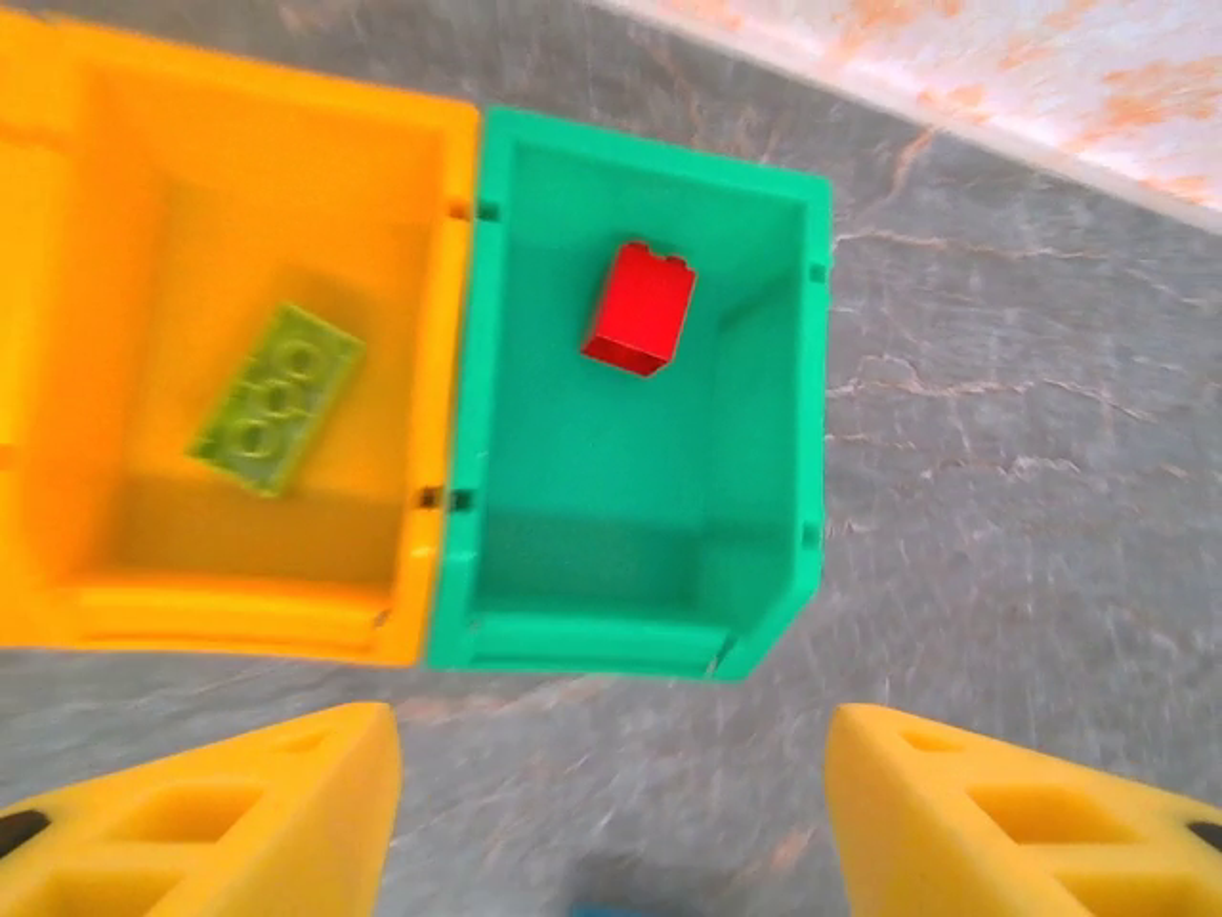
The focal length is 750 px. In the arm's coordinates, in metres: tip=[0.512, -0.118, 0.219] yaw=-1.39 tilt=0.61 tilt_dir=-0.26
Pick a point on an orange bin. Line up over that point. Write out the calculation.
Orange bin: at (287, 211)
Going straight down, the gripper lands at: (477, 611)
Gap right in the picture ≈ -0.068 m
Gap up in the picture ≈ 0.151 m
Picture right, in the arm's axes = (cos(yaw), sin(yaw)) = (cos(-1.39), sin(-1.39)) = (0.180, -0.984)
Picture up, in the arm's axes = (-sin(yaw), cos(yaw)) = (0.984, 0.180)
Move = gap right * picture right + gap up * picture up = -0.068 * (0.180, -0.984) + 0.151 * (0.984, 0.180) = (0.136, 0.094) m
Target = tip + move = (0.512, -0.118) + (0.136, 0.094) = (0.648, -0.024) m
Length of the move = sqrt(0.136^2 + 0.094^2) = 0.165 m
Lined up before the move (within 0.02 m)? 0.165 >= 0.02, so no
